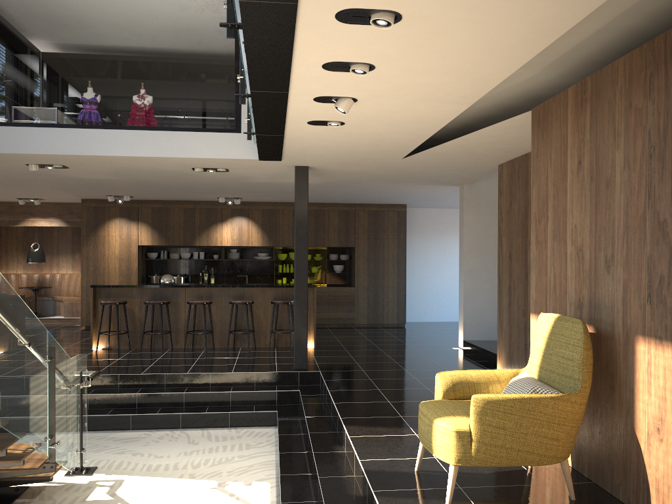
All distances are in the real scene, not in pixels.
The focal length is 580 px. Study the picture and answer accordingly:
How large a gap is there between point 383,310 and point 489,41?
9.77 meters

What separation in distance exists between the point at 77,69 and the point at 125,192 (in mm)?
22555

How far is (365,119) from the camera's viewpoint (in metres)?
5.15

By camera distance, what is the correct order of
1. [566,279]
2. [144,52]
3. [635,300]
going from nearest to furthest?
1. [635,300]
2. [566,279]
3. [144,52]

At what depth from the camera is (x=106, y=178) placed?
29.7 feet

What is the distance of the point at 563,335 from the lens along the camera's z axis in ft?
12.1

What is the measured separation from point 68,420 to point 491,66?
4.56 meters

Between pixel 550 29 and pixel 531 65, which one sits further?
pixel 531 65

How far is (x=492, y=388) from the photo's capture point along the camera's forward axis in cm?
402

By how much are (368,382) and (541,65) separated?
13.0 feet

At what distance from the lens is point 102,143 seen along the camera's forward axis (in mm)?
7006

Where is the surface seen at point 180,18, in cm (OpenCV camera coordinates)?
(-735, -1141, 2745)

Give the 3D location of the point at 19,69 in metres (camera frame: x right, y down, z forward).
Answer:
(-15.35, -9.21, 28.21)

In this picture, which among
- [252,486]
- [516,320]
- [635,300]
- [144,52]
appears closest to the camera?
[635,300]

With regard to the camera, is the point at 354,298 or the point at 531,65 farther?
the point at 354,298

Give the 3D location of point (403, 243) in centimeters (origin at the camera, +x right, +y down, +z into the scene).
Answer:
(150, -36, 1283)

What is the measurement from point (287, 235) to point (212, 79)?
65.8ft

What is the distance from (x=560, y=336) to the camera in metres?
3.70

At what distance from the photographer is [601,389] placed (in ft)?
12.2

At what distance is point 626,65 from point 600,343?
1.72m

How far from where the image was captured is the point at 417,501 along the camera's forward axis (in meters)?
3.50

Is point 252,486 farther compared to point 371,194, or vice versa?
point 371,194

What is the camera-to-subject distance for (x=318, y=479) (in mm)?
4377
